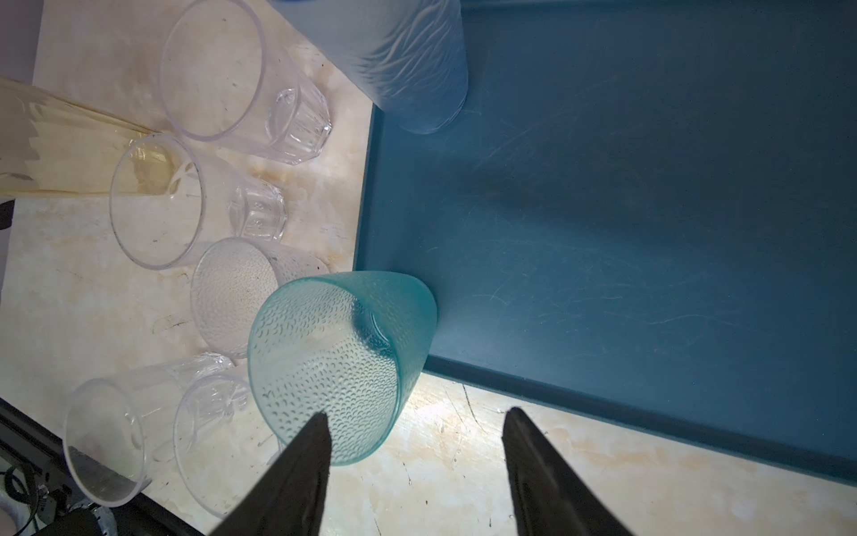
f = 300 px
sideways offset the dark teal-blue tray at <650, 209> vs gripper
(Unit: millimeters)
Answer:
153 millimeters to the right
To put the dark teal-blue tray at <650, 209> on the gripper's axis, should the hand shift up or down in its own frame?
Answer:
up
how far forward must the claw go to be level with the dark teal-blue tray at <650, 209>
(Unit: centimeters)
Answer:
approximately 13.0 centimeters
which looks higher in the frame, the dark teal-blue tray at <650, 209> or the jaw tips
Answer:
the dark teal-blue tray at <650, 209>
